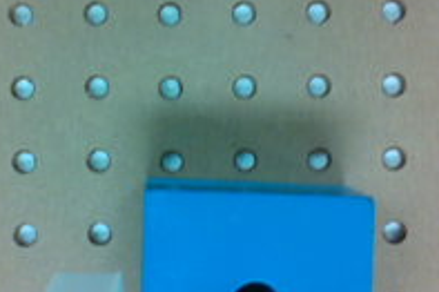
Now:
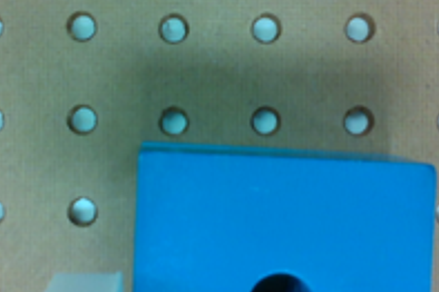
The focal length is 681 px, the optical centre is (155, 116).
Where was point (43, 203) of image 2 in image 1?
[68, 228]
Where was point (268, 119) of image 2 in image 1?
[247, 158]
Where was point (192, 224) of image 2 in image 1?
[186, 246]
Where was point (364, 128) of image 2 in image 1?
[324, 164]
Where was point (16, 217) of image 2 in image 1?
[47, 238]
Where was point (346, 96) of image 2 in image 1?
[309, 140]
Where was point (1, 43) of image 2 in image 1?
[33, 101]
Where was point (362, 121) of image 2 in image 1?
[322, 159]
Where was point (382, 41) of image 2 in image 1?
[336, 96]
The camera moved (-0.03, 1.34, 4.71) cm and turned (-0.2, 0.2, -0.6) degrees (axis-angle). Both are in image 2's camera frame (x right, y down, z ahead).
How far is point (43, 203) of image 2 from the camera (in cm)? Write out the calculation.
Same point in image 1: (68, 228)
Lens distortion: small
Corrected for the turn = (68, 228) rotated by (0.2, -0.2, 0.6) degrees = (64, 225)
Shift in y = 225 - 203 = 22 px
Pixels from centre = 225 - 116 = 109 px
Depth = (focal length × move down - pixels from centre × move ahead) / shift = (681 × 1.34 - 109 × 4.71) / 22 = (912.54 - 513.39) / 22 = 399.15 / 22 = 18.1 cm
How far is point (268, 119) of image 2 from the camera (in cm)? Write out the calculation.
Same point in image 1: (247, 158)
Lens distortion: small
Corrected for the turn = (247, 158) rotated by (0.2, -0.2, 0.6) degrees = (244, 157)
Shift in y = 157 - 119 = 38 px
Pixels from centre = 157 - 116 = 41 px
Depth = (focal length × move down - pixels from centre × move ahead) / shift = (681 × 1.34 - 41 × 4.71) / 38 = (912.54 - 193.11) / 38 = 719.43 / 38 = 18.9 cm
